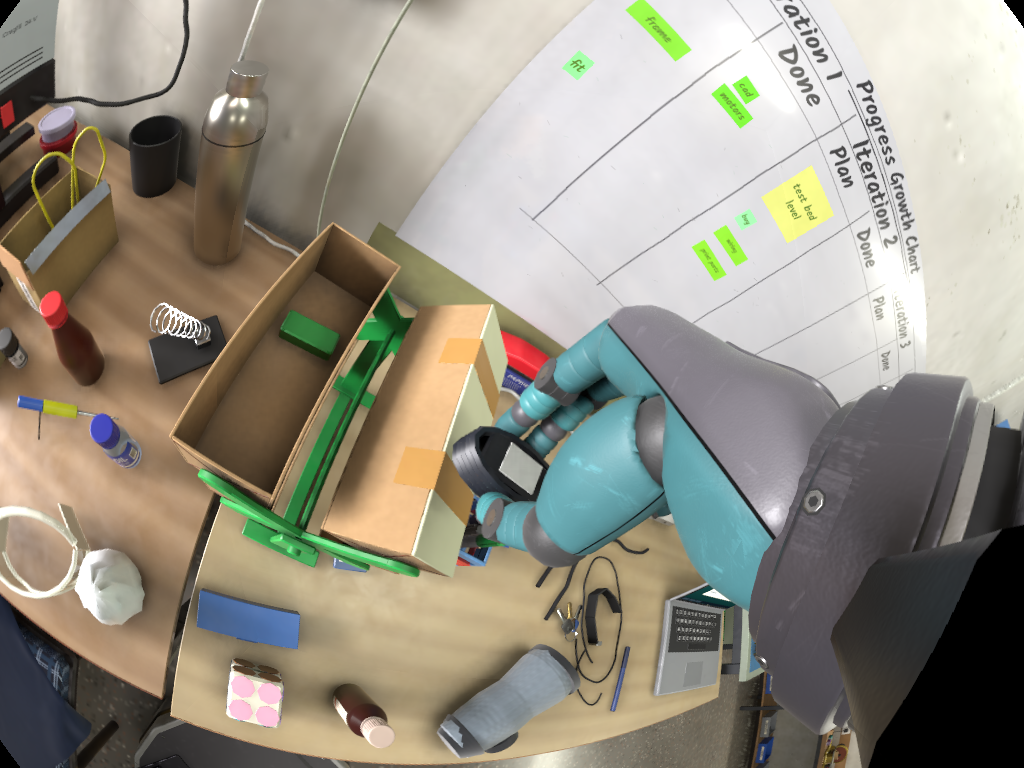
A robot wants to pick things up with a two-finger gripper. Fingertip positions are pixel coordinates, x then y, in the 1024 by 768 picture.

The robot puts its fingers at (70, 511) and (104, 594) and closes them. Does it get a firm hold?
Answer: No

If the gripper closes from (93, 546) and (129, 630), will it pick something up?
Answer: Yes

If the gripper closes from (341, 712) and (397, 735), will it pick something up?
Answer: Yes

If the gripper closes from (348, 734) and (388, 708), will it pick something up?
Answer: Yes

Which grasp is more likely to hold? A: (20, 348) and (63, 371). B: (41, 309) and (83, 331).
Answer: B

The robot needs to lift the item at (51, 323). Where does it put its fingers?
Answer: [[45, 342], [79, 310]]

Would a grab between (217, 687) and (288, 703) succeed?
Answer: Yes

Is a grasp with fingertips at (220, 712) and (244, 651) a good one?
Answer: Yes

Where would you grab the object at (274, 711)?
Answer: [[218, 680], [288, 699]]

